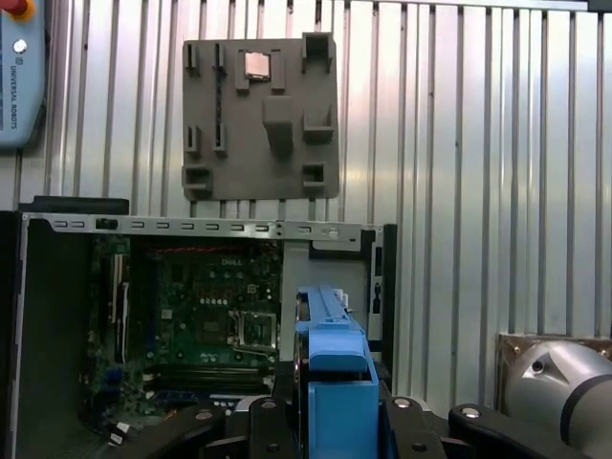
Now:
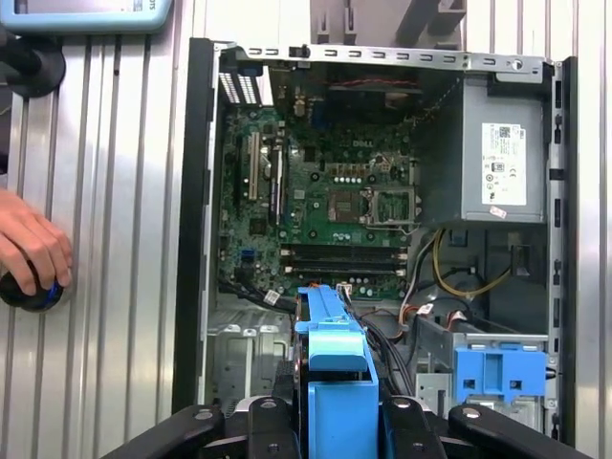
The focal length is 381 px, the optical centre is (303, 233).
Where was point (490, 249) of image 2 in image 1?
hidden
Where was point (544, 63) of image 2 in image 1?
[363, 230]
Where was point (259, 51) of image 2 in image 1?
[65, 223]
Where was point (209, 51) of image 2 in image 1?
[17, 221]
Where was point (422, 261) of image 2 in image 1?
hidden
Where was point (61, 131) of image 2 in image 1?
out of view
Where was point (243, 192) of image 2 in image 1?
[108, 313]
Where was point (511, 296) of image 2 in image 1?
hidden
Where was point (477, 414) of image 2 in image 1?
on the gripper
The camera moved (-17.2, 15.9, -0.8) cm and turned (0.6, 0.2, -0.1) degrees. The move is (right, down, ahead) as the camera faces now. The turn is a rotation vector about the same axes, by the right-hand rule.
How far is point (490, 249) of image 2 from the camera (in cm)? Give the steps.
Same point in image 1: hidden, so can't triangulate
Estimated depth ~ 49.4 cm
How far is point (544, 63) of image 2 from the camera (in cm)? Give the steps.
Same point in image 1: (363, 230)
Lens distortion: small
Without the rotation = (363, 230) rotated by (-0.6, -0.2, 0.1) degrees = (362, 234)
Parallax in x = 362 - 544 = -182 px
Pixels from centre = 362 - 303 = 59 px
Depth = (focal length * move right - pixels from centre * move ahead) / parallax = (381 * (-17.2) - 59 * (-0.8)) / (-182) = (-6553.2 - (-47.2)) / (-182) = -6506 / (-182) = 35.7 cm
